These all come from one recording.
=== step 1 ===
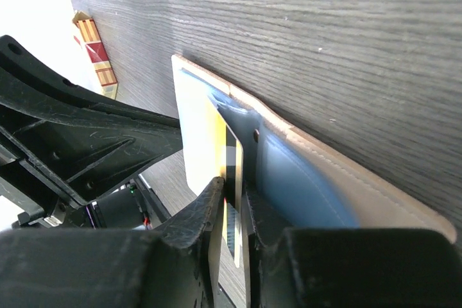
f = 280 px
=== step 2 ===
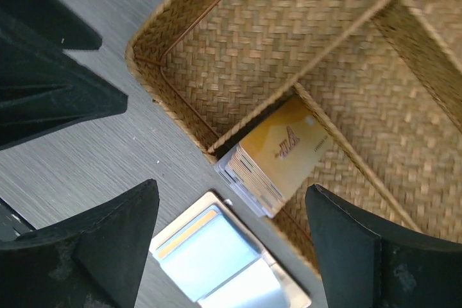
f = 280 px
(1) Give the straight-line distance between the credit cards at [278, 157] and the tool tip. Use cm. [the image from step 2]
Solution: 7.7cm
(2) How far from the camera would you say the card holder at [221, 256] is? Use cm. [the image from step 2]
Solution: 28.6cm
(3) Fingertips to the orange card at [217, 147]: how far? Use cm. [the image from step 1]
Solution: 2.2cm
